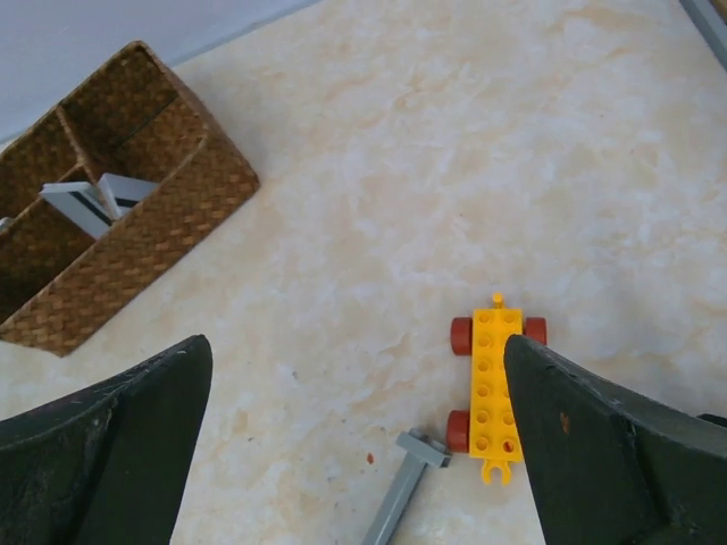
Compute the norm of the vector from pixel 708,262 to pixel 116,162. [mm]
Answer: 543 millimeters
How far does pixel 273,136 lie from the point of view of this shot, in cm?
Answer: 48.8 centimeters
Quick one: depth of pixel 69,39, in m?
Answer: 0.557 meters
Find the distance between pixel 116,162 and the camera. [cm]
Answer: 52.3 centimeters
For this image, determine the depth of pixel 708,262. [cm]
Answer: 32.0 centimeters
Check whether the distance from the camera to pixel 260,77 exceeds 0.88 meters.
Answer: no
